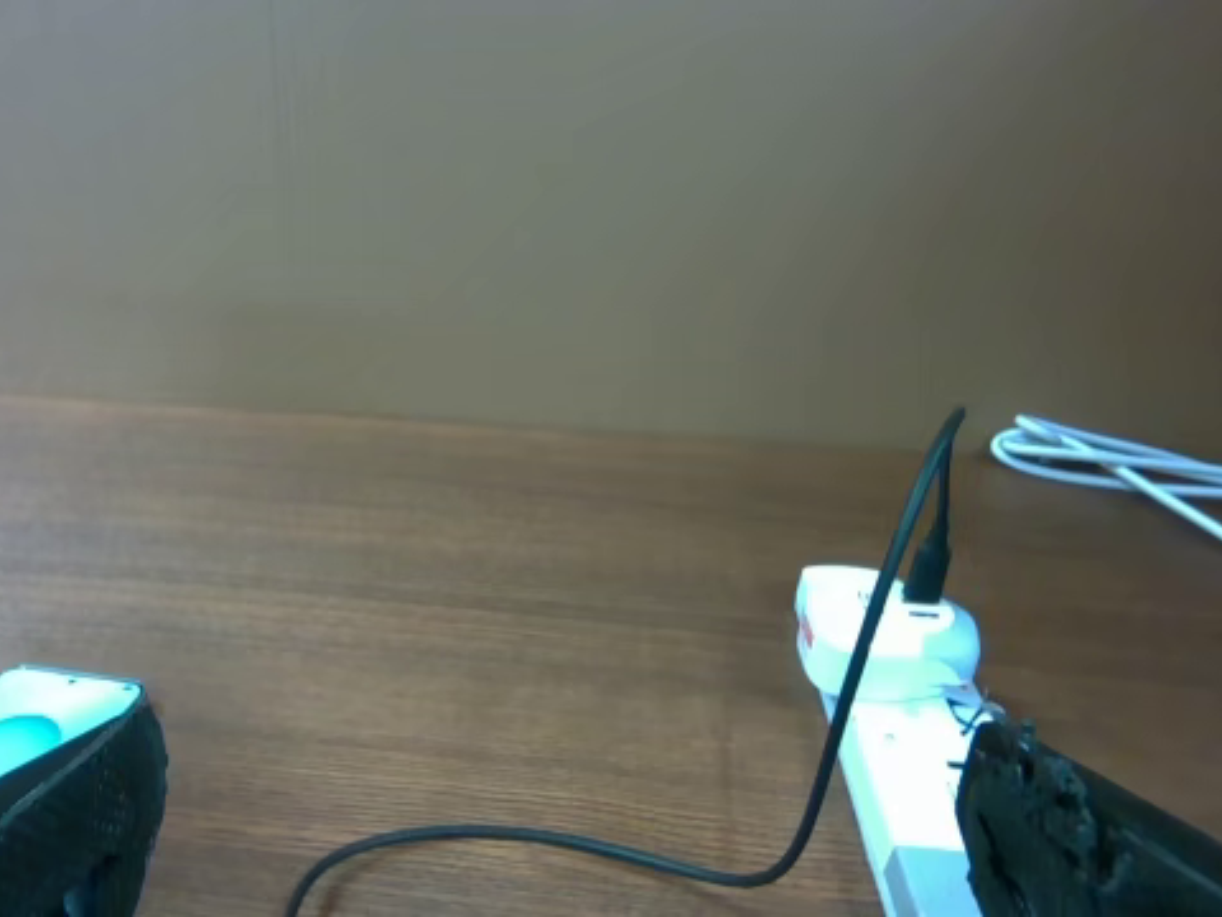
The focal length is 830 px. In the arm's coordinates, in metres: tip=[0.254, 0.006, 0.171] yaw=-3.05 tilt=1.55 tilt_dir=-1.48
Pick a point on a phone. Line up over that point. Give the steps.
Phone: pixel (31, 717)
Going straight down, the gripper lands: below the picture
Offset right in the picture ≈ -0.208 m
Offset up in the picture ≈ 0.183 m
Picture right, in the arm's axes = (cos(yaw), sin(yaw)) = (cos(-3.05), sin(-3.05)) = (-0.996, -0.091)
Picture up, in the arm's axes = (-sin(yaw), cos(yaw)) = (0.091, -0.996)
Move = offset right × picture right + offset up × picture up = -0.208 × (-0.996, -0.091) + 0.183 × (0.091, -0.996) = (0.224, -0.163) m
Target = tip + move = (0.254, 0.006) + (0.224, -0.163) = (0.478, -0.157) m
Distance to move = √(0.224² + (-0.163)²) = 0.277 m
Lined up already (within 0.02 m)? 0.277 ≥ 0.02, so no
